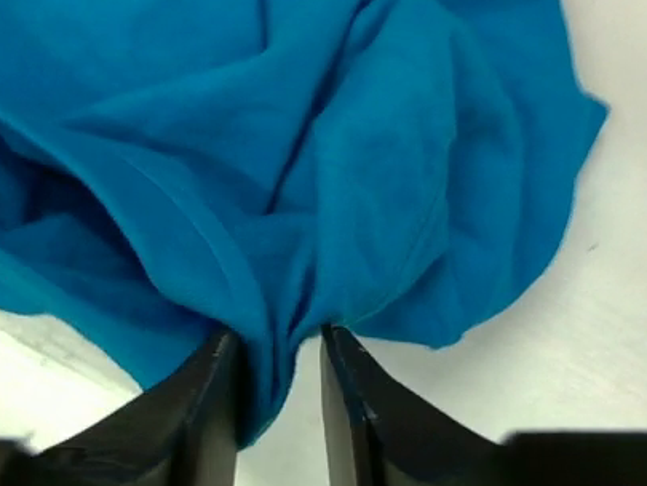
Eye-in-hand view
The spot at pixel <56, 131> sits 17.3 cm from the camera.
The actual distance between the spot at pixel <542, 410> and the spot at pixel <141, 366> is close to 14.1 cm.
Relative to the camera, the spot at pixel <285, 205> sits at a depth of 18.1 cm.
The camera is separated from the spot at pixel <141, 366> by 16.4 cm.
